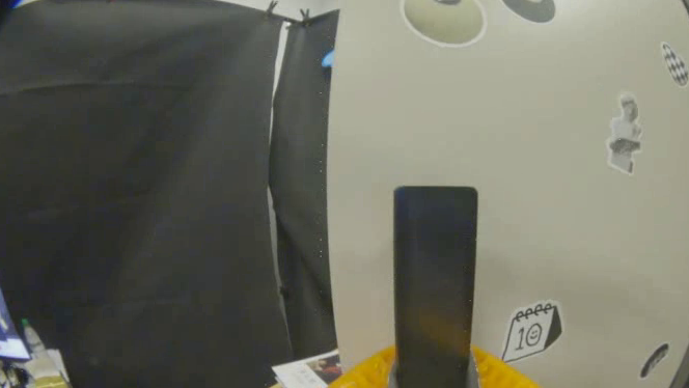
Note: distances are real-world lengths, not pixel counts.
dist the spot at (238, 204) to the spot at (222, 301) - 0.326m
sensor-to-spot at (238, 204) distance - 0.990m
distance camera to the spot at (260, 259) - 1.018m
